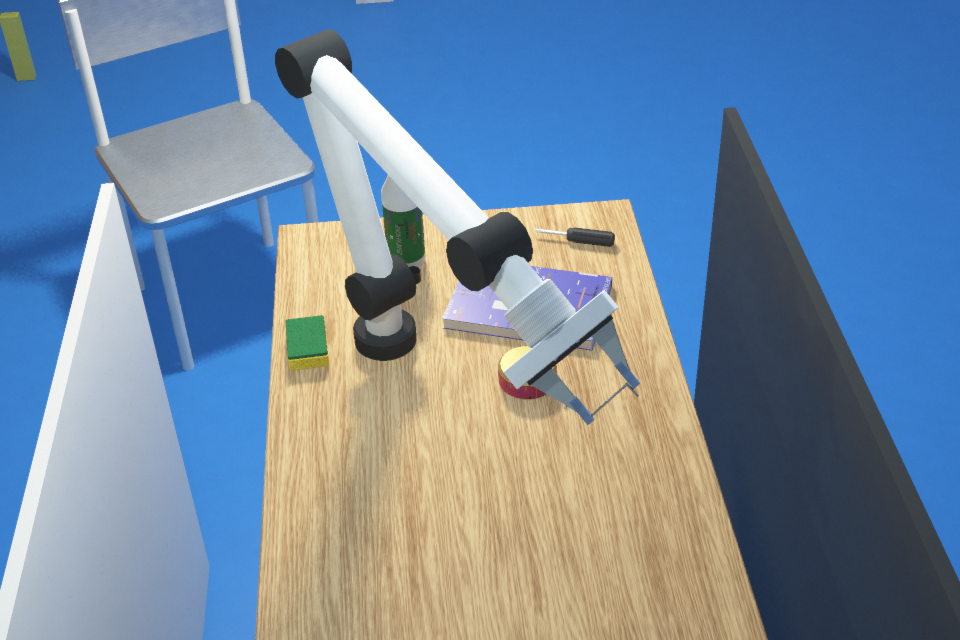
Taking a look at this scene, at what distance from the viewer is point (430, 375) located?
1913 millimetres

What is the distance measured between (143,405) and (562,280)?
76.9 centimetres

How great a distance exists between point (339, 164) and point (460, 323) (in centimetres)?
33.1

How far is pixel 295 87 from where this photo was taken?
175.3 cm

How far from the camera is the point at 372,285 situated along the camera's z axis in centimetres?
186.3

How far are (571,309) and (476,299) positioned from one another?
0.482 meters

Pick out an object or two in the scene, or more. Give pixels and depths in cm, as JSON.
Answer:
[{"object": "sponge", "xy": [306, 343], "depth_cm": 193.4}, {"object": "screwdriver", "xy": [585, 236], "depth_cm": 213.8}]

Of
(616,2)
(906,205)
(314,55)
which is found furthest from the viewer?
(616,2)

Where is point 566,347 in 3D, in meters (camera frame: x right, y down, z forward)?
(0.102, 0.033, 1.536)

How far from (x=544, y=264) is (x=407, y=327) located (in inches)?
11.43

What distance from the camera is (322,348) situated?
6.312ft

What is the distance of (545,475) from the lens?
1750 mm

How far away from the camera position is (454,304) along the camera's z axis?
2.008 meters

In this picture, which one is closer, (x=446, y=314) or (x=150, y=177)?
(x=446, y=314)

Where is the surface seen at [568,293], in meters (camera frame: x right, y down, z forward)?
(0.138, -0.041, 2.021)

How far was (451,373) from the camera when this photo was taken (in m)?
1.915

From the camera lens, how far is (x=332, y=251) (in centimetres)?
215.9

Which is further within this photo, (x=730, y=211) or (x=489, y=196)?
(x=489, y=196)
